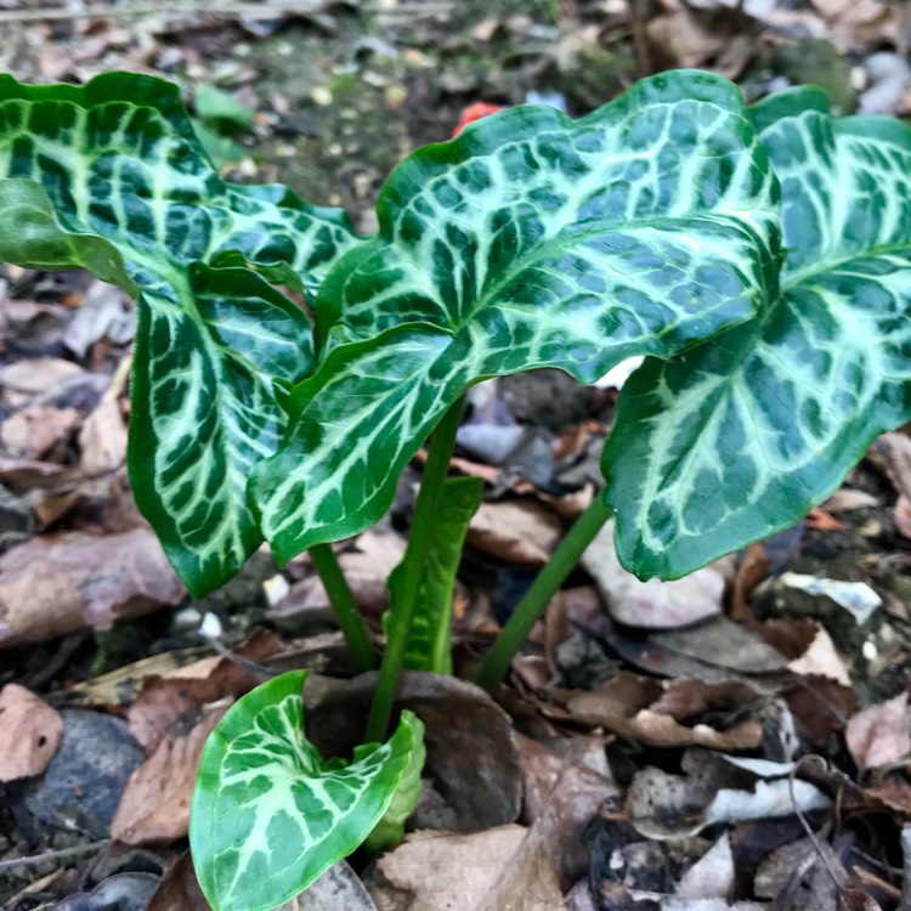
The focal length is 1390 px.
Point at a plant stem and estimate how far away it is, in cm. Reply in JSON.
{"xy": [413, 569], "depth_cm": 36.8}
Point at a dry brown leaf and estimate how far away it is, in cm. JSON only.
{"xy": [445, 741], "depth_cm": 41.3}
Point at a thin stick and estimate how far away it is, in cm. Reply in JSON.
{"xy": [809, 827], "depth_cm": 41.4}
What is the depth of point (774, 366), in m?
0.353
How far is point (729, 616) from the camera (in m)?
0.484
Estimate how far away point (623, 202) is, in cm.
34.0
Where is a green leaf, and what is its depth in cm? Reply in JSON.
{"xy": [520, 279], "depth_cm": 33.2}
